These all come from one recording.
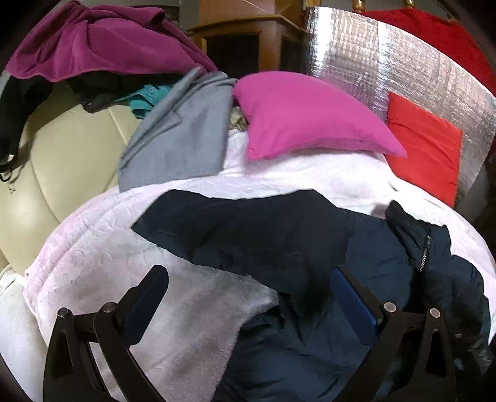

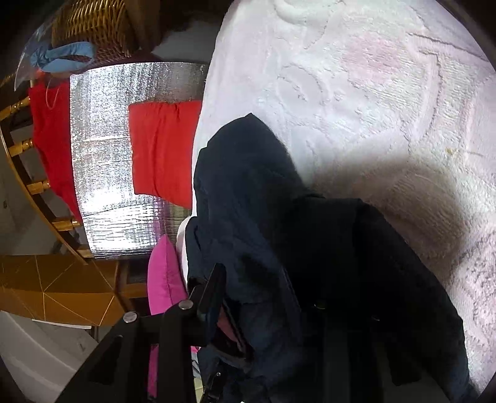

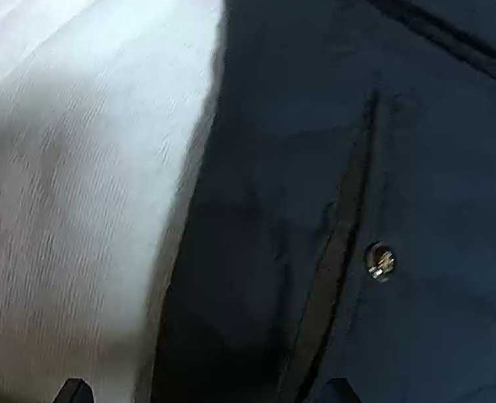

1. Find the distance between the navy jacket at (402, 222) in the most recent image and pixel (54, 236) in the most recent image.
14.2cm
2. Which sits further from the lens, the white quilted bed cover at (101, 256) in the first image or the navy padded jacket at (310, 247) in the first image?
the white quilted bed cover
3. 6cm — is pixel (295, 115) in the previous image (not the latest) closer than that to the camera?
no
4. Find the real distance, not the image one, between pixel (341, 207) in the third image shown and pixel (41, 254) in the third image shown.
11.9cm
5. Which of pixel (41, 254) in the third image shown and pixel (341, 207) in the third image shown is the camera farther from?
pixel (341, 207) in the third image shown
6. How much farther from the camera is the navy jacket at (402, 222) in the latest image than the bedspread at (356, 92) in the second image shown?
9.2cm
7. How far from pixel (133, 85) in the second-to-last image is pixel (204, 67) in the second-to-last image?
30.6cm
